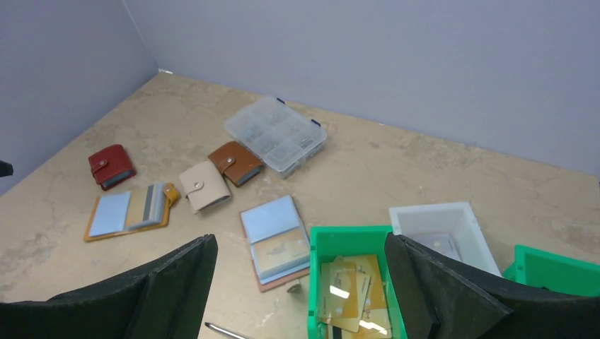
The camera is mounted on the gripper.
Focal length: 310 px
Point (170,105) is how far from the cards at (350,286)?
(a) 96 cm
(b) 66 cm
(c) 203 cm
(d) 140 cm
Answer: b
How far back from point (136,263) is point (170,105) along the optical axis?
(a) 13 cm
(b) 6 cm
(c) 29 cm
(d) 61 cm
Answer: c
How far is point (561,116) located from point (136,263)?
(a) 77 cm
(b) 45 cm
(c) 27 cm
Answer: a
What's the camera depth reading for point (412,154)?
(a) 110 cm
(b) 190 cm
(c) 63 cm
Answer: c
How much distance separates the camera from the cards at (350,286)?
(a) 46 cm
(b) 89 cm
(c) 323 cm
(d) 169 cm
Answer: a
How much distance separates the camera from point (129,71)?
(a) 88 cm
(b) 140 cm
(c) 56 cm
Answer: a
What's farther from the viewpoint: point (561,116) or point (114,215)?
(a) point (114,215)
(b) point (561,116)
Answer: a
